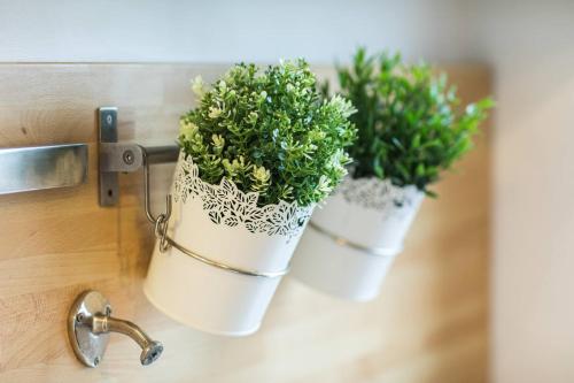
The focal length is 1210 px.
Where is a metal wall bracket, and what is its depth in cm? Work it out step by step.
Position in the image: (123, 156)
Edges: (113, 205), (116, 108)
Apparent size = √((116 - 113)² + (205 - 108)²) = 97 px
Actual size ≈ 9.3 cm
Distance from the camera = focal length · actual size / apparent size = 1210 · 9.3 / 97 = 116.0 cm
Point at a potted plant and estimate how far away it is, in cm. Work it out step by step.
Position in the image: (245, 193)
Edges: (192, 324), (300, 60)
Apparent size = √((300 - 192)² + (324 - 60)²) = 285 px
Actual size ≈ 26.3 cm
Distance from the camera = focal length · actual size / apparent size = 1210 · 26.3 / 285 = 111.7 cm
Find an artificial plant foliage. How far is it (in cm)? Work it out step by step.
Position in the image: (269, 133)
Edges: (184, 115), (347, 154)
Apparent size = √((347 - 184)² + (154 - 115)²) = 168 px
Actual size ≈ 15.3 cm
Distance from the camera = focal length · actual size / apparent size = 1210 · 15.3 / 168 = 110.2 cm
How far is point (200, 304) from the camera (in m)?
1.156
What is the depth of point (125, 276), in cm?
122.8
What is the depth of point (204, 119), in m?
1.123
